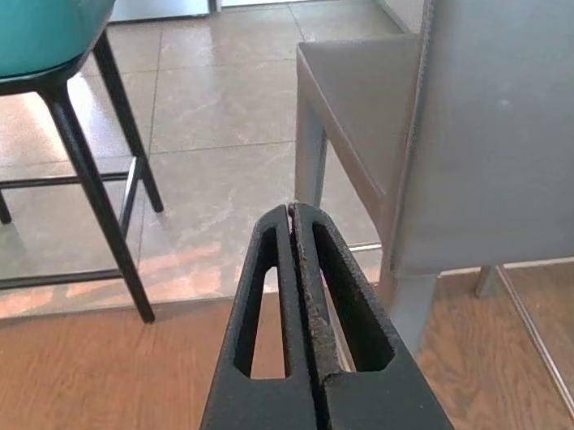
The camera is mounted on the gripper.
**Please report the distance between the lens and the spot at (220, 232). [m]**
1.29

**Work out whether the spot at (156, 126) or the spot at (363, 22) is the more distant one.**
spot at (363, 22)

**What's the range from the camera to the spot at (434, 227)? [m]**
0.40

**How much distance lies between the spot at (156, 126) and the spot at (220, 232), point to point? [m]**
0.58

